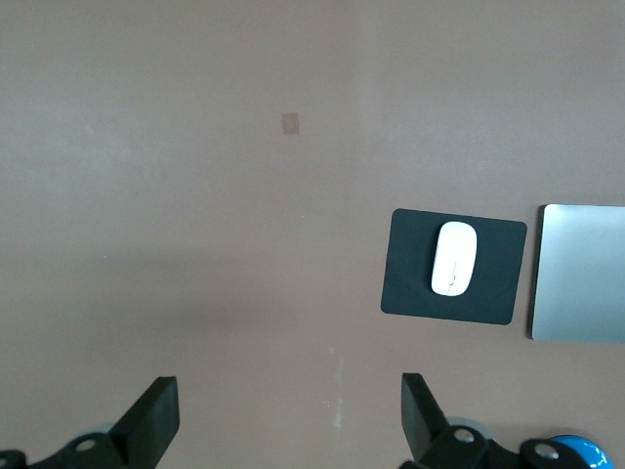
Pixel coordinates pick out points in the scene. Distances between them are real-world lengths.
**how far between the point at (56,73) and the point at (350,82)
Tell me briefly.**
Approximately 42.7 centimeters.

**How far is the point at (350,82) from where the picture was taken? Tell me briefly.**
I'd estimate 54.6 centimeters.

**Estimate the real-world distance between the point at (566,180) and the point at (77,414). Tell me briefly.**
Close to 84.6 centimeters.

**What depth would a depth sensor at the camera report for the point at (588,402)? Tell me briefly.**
About 59.9 centimeters from the camera.

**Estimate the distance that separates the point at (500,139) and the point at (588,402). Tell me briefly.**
I'd say 44.1 centimeters.

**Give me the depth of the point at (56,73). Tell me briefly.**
54.5 centimeters from the camera.

